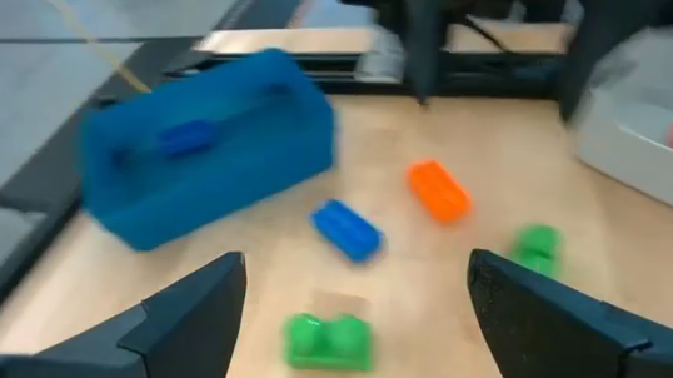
Tell me how much more distant the spot at (320,361) is than the spot at (668,333).
roughly 22.4 centimetres
farther from camera: the blue block at (185,137) or the spot at (139,220)?
the blue block at (185,137)
How far is the spot at (562,21) from me, looking through this camera?
roughly 58.3 centimetres
